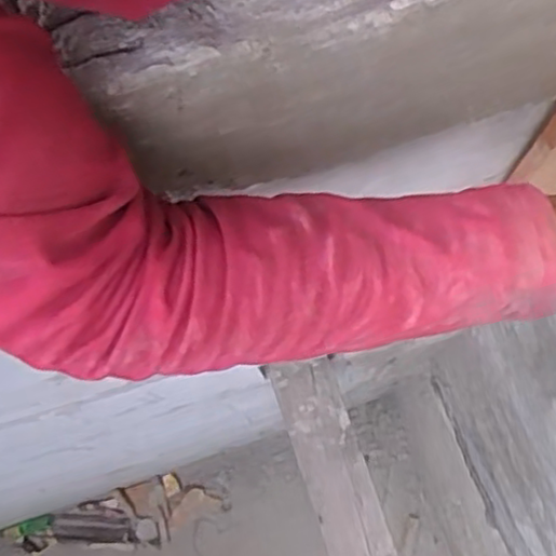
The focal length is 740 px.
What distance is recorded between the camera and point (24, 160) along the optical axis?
274mm

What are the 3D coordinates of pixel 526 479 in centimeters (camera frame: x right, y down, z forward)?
(55.5, 45.2, 161.1)

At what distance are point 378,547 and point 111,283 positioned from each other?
1111 millimetres

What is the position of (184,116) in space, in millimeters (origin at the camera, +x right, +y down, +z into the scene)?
(-47, -81, 373)

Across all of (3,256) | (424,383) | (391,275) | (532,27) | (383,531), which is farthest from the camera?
(424,383)

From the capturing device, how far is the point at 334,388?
1.370 metres

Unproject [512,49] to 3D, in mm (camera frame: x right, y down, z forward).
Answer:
(132, -129, 404)

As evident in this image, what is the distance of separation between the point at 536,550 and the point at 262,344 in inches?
64.84

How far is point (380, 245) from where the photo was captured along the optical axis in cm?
33.8

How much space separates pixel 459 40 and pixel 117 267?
0.696 ft

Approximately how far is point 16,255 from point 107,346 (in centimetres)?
6.4

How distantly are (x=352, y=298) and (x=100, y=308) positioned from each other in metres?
0.111

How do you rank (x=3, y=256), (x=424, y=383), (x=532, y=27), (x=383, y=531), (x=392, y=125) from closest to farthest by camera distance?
(x=3, y=256), (x=532, y=27), (x=392, y=125), (x=383, y=531), (x=424, y=383)

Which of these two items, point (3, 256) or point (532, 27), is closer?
point (3, 256)

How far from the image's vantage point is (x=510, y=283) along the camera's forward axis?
1.090 feet

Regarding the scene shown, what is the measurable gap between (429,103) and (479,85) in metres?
0.033

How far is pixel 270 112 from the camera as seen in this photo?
0.400 metres

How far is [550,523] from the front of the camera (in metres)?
1.545

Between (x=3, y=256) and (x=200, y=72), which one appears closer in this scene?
(x=3, y=256)

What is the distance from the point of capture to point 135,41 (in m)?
0.344

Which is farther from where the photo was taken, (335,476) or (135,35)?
(335,476)

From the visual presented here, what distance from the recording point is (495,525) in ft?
6.698

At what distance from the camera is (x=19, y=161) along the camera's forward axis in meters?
0.274
